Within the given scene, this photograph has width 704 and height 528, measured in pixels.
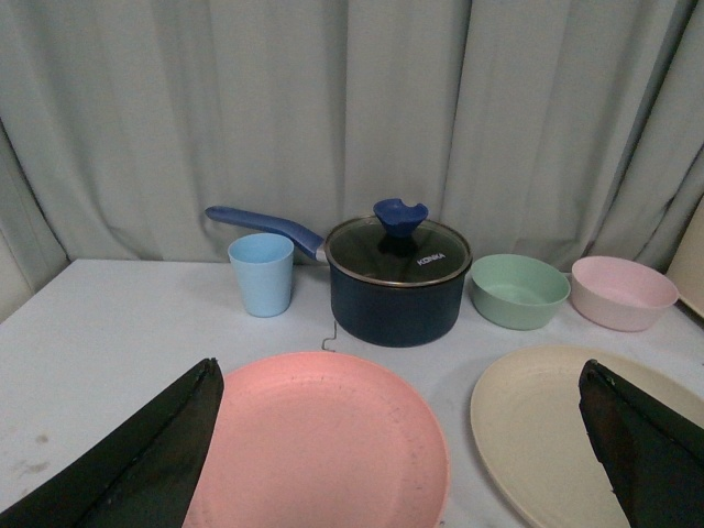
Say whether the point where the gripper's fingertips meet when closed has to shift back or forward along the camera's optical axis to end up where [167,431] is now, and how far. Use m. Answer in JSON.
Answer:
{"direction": "back", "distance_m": 0.026}

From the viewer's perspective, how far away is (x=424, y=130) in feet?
1.705

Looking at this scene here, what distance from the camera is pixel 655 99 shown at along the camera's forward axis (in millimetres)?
512

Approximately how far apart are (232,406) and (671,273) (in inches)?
23.69

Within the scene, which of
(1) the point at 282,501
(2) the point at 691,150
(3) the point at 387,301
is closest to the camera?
(1) the point at 282,501

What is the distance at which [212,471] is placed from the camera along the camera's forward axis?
0.358m

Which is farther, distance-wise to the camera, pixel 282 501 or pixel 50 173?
pixel 50 173

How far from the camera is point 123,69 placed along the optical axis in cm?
47.5

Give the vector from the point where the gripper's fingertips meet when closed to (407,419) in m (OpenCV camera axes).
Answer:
(0.041, 0.111, 0.288)

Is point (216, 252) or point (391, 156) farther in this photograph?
point (216, 252)

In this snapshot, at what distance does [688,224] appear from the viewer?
1.923 ft

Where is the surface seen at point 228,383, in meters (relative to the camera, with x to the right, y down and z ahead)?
(-0.116, 0.107, 0.413)

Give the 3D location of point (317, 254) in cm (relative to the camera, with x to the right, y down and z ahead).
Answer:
(-4.2, -1.9, 54.5)

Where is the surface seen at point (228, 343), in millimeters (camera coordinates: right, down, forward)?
(-143, 85, 507)

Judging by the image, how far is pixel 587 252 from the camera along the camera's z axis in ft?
2.058

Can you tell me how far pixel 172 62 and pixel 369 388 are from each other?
1.338ft

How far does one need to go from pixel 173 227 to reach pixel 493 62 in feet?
1.487

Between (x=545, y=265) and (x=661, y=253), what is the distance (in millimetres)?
187

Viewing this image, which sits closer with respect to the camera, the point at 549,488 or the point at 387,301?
the point at 549,488

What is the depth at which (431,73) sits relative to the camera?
48.0 cm

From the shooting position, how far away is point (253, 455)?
37.3cm

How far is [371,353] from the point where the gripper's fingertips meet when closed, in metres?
0.401

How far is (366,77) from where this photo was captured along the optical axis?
18.92 inches

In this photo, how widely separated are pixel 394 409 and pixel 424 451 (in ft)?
0.170

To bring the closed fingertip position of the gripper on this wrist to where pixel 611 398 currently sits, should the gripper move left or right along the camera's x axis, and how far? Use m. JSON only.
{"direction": "right", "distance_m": 0.043}

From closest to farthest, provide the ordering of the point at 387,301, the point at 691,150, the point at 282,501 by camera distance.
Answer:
the point at 282,501
the point at 387,301
the point at 691,150

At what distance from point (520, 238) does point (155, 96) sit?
50.2 cm
